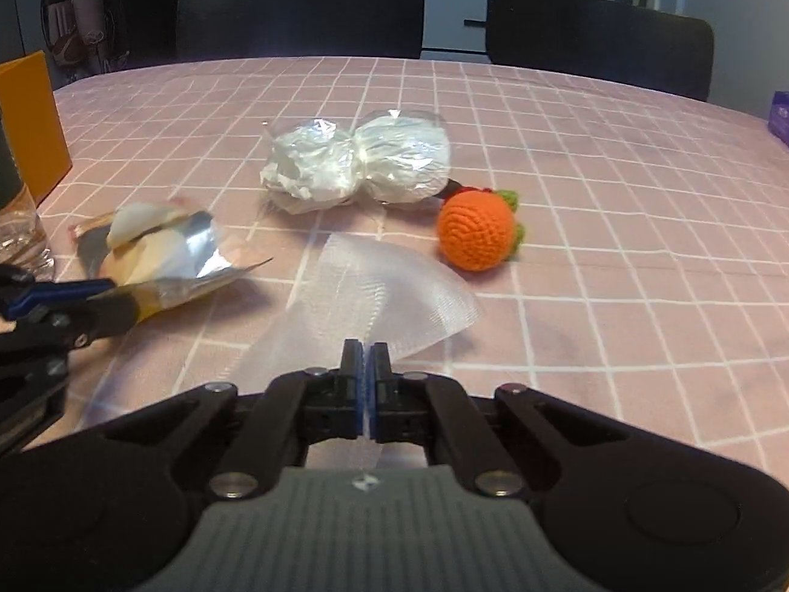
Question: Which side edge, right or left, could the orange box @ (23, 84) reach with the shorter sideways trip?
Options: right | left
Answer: left

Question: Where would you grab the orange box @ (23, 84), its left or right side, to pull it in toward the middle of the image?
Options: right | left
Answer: right

